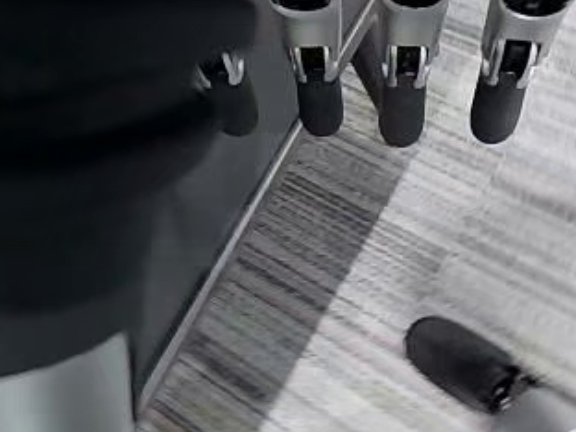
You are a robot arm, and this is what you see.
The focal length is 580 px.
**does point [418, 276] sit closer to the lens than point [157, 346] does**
No.

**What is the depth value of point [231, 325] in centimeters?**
63.2 cm.

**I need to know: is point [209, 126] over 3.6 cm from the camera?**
Yes.

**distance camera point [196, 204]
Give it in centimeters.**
35.8 cm.

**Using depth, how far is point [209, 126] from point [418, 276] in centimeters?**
53.3 cm.

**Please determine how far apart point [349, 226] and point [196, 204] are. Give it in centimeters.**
28.8 cm.

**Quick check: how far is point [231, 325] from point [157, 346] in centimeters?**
24.8 cm.

